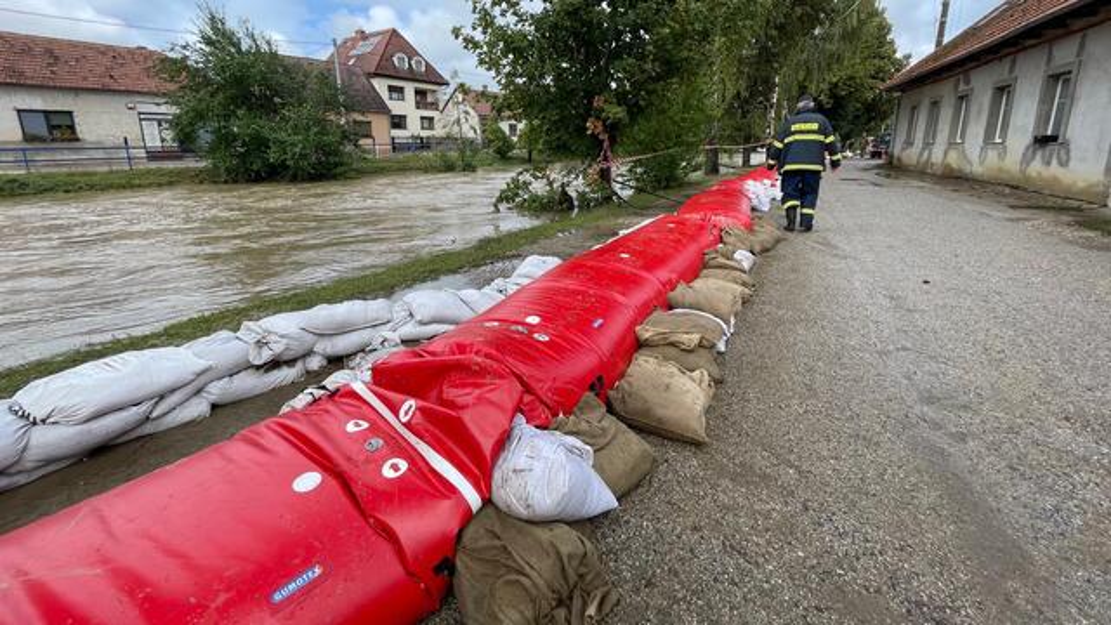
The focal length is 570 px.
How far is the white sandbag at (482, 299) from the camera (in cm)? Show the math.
Edges: (459, 297), (503, 296)
Physical span ≈ 32.9 cm
Apparent span = √((503 − 459)² + (297 − 296)²) = 44 px
Depth = focal length × physical span / apparent span = 570 × 32.9 / 44 = 426.2 cm
